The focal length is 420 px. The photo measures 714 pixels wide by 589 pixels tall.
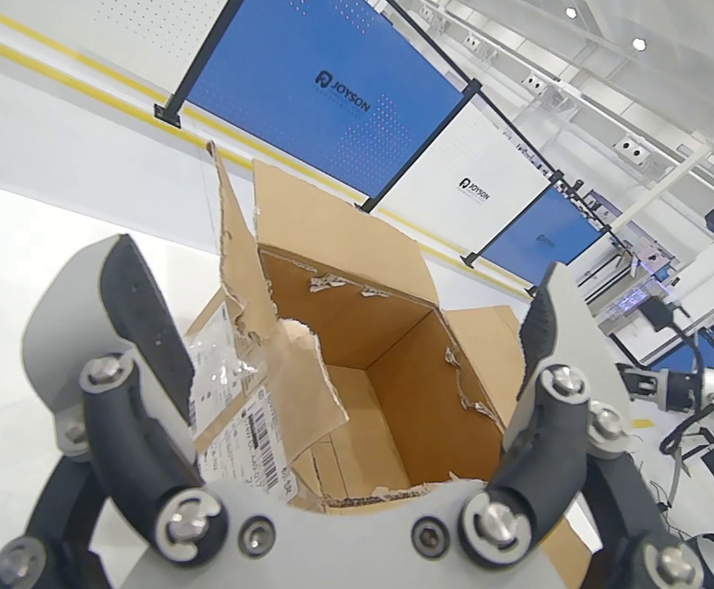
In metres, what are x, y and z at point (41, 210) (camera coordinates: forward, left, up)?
(0.435, 0.355, 0.093)

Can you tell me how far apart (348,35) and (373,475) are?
6.988 ft

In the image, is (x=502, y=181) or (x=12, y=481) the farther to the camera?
(x=502, y=181)

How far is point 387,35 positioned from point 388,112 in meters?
0.45

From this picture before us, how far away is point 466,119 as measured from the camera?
260.9 centimetres

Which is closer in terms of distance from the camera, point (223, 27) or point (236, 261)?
point (236, 261)

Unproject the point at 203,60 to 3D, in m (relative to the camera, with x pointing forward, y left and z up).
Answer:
(1.857, 0.750, 1.139)

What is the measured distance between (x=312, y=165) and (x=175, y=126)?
84.4 centimetres

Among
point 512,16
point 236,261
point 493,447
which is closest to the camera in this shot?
point 236,261

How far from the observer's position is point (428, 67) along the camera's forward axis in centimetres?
225.1

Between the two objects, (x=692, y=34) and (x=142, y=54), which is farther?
(x=692, y=34)

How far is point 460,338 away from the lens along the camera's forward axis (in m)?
0.57

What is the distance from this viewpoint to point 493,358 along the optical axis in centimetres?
56.7

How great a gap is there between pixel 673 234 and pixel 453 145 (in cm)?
552.8

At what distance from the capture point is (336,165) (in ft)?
8.47

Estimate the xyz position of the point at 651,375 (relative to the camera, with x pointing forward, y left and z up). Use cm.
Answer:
(54.7, -38.0, -10.5)

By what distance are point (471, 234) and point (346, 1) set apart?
7.221 ft

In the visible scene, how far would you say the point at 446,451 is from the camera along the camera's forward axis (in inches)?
20.84

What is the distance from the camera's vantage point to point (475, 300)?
3.33m

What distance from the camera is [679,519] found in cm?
271.9

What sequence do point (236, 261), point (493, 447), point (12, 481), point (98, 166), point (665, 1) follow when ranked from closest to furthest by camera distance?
1. point (236, 261)
2. point (12, 481)
3. point (493, 447)
4. point (98, 166)
5. point (665, 1)

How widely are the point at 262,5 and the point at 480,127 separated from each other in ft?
5.26

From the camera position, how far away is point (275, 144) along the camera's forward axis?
91.64 inches
